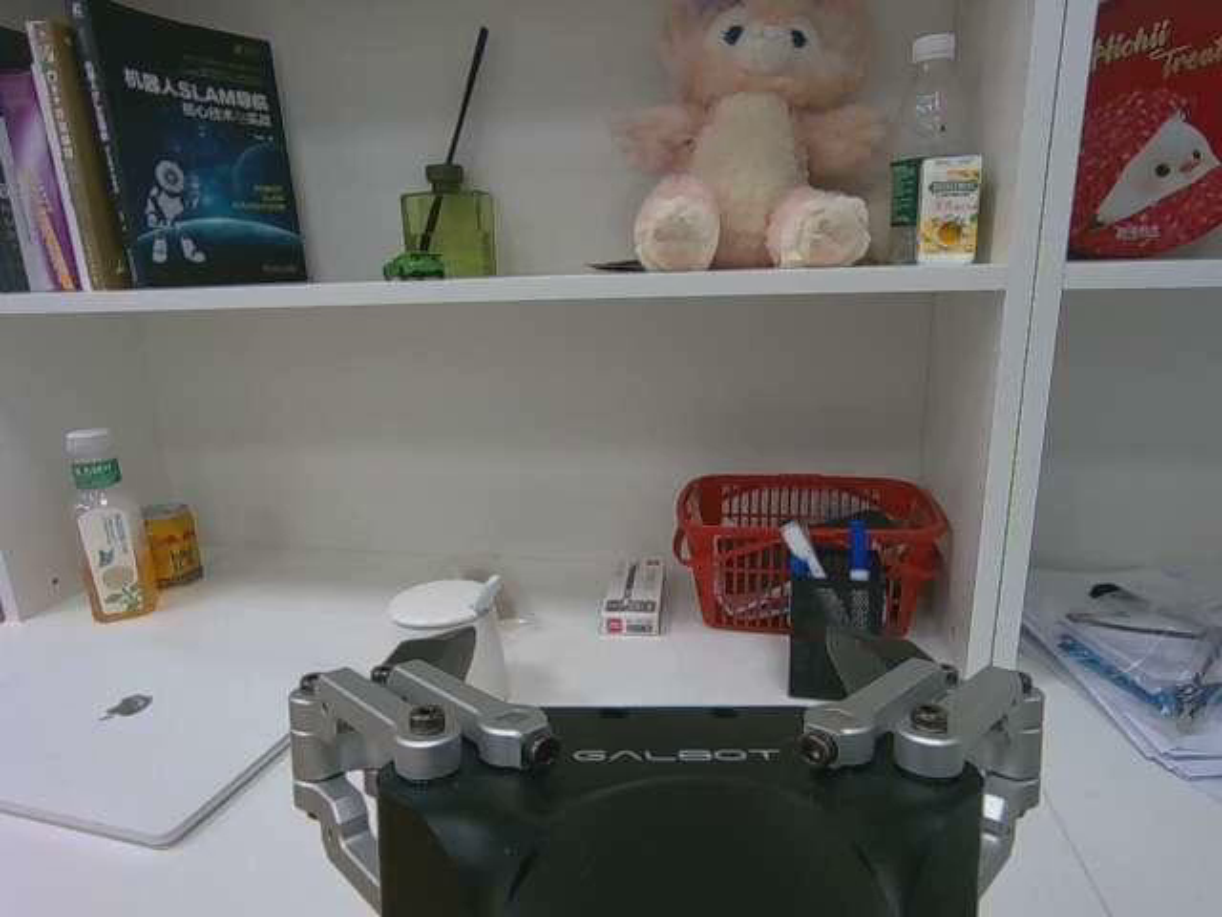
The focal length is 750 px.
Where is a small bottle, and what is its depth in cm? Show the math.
Position in the image: (117, 562)
Edge pixels: (95, 431), (126, 617)
Size in pixels = sqrt((126 - 95)**2 + (617 - 431)**2) = 189 px
True size ~ 20.4 cm
Depth = focal length * true size / size in pixels = 750 * 20.4 / 189 = 81.0 cm
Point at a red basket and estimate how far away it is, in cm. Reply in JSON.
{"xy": [753, 591], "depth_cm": 71.9}
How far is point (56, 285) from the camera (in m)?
0.761
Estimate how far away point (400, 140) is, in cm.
82.5
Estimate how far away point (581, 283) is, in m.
0.488
